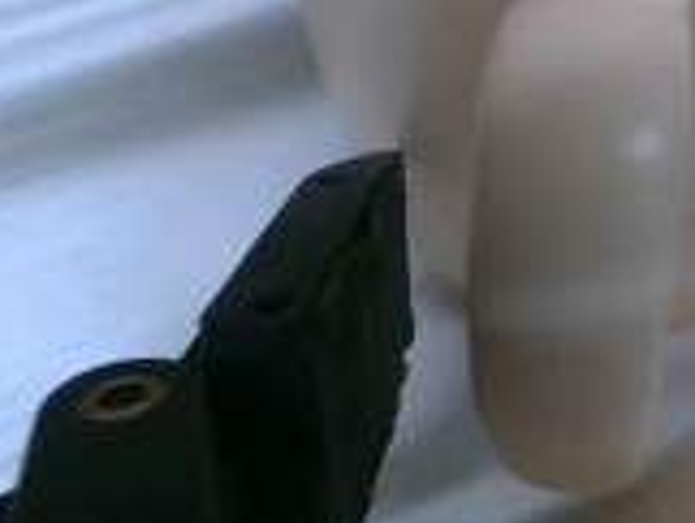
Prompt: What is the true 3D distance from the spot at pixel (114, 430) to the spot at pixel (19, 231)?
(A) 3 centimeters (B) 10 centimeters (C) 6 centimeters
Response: (B)

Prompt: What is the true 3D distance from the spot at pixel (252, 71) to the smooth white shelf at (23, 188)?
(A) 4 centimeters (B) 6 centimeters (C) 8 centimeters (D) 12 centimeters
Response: (A)

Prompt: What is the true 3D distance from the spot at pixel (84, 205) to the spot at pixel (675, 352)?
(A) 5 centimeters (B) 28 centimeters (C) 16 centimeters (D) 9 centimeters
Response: (D)

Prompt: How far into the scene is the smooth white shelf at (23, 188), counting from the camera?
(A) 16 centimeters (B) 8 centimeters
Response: (A)

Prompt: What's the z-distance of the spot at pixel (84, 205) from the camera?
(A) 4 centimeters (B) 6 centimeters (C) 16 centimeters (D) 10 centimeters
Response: (C)

